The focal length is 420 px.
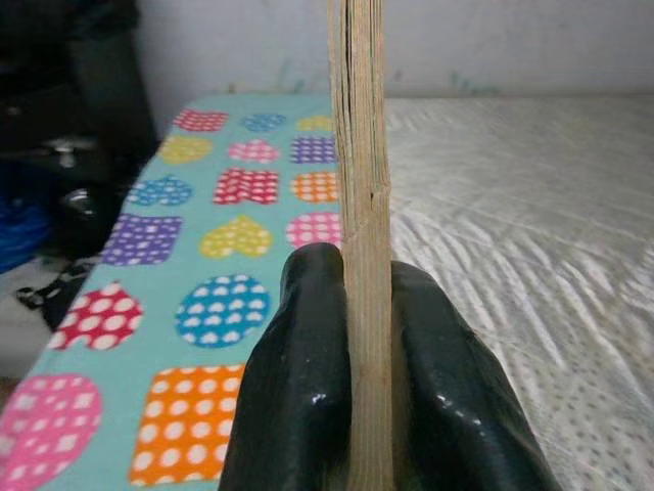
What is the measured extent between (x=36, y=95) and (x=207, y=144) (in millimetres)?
377

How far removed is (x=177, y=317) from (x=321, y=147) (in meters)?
0.572

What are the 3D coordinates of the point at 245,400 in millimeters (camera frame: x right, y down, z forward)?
(-13, 24, 63)

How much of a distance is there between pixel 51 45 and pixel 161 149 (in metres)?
0.291

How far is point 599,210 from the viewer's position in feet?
2.631

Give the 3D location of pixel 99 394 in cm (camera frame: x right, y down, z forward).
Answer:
(-27.0, 17.5, 47.9)

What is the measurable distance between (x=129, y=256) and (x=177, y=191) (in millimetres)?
199

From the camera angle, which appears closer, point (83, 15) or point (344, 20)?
point (344, 20)

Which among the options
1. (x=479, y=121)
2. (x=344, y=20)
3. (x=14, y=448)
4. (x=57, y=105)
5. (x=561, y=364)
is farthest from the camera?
(x=479, y=121)

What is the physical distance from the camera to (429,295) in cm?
7.2

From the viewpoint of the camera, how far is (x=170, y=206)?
2.600ft

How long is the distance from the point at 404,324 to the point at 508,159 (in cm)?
101.9

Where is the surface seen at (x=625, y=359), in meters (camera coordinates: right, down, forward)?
(0.369, 0.146, 0.520)

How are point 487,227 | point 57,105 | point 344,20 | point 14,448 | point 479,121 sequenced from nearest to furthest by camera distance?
point 344,20 → point 14,448 → point 487,227 → point 57,105 → point 479,121

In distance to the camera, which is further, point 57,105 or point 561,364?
point 57,105

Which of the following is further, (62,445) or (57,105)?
(57,105)

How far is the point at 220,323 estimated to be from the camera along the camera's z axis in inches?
22.28

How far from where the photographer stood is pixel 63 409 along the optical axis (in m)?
0.463

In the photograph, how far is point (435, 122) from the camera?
116.4cm

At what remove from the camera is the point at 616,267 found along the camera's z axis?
2.174ft

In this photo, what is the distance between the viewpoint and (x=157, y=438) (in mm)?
439

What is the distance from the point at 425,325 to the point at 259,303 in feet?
1.805

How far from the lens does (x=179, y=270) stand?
0.653m
